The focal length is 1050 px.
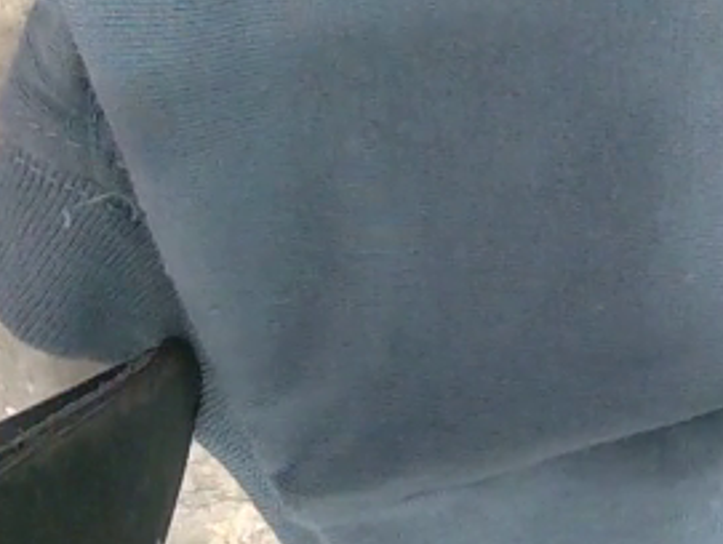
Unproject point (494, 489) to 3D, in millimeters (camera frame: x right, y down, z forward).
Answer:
(20, 33, 157)

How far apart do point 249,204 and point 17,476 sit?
4.5cm

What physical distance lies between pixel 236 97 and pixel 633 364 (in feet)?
0.215

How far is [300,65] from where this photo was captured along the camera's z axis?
130mm

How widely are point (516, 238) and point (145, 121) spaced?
4.9cm

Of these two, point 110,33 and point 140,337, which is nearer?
point 110,33

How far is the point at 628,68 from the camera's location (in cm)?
13.1

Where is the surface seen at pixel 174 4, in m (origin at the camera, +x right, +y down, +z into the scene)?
(-0.021, -0.031, 0.124)

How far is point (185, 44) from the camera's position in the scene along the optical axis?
0.127 m

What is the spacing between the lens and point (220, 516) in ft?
0.559

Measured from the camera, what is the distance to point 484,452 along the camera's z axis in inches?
5.95

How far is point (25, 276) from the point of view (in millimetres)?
145

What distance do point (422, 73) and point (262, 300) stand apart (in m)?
0.037

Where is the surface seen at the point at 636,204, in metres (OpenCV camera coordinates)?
(0.037, -0.009, 0.138)

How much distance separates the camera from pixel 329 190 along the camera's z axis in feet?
0.451

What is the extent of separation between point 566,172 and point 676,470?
0.053 meters

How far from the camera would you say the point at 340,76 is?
0.431 feet

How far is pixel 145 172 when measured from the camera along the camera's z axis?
0.440 feet

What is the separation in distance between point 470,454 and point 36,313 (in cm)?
6.3
